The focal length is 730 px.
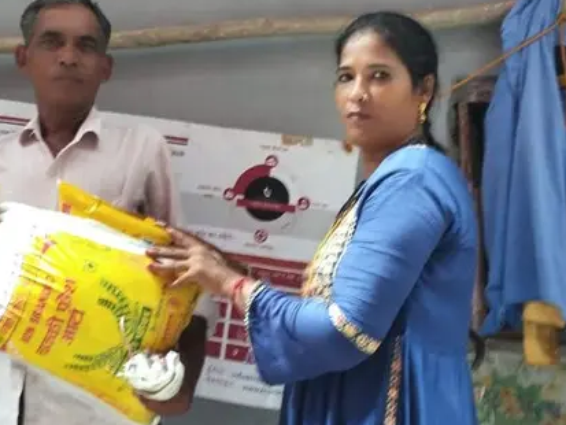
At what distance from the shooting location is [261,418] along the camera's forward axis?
184 centimetres

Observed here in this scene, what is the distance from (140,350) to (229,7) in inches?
41.6

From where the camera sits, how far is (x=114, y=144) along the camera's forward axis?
58.1 inches

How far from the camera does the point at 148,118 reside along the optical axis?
1759 mm

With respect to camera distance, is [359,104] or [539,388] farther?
[539,388]

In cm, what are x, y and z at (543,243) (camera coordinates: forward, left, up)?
(159, -56, -7)

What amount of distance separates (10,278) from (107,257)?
0.15 m

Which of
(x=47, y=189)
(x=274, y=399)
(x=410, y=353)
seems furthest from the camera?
(x=274, y=399)

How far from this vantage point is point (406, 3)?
1.86m

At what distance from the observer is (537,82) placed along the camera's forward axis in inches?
65.6

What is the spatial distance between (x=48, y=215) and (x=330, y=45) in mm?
971

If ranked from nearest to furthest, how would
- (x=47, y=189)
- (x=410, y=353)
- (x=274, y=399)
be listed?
(x=410, y=353) → (x=47, y=189) → (x=274, y=399)

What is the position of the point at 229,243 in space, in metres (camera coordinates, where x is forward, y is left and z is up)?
(1.77, 0.13, -0.07)

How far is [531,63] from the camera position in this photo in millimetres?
1684

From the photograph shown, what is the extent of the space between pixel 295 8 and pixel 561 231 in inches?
33.1

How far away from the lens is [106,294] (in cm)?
109

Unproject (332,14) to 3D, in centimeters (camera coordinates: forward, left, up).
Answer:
(186, -13, 50)

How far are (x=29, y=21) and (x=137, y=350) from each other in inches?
28.6

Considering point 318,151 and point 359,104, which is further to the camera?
point 318,151

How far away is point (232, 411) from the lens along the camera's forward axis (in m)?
1.84

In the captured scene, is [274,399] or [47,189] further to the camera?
[274,399]

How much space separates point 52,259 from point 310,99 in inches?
37.2

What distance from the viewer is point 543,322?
162 cm
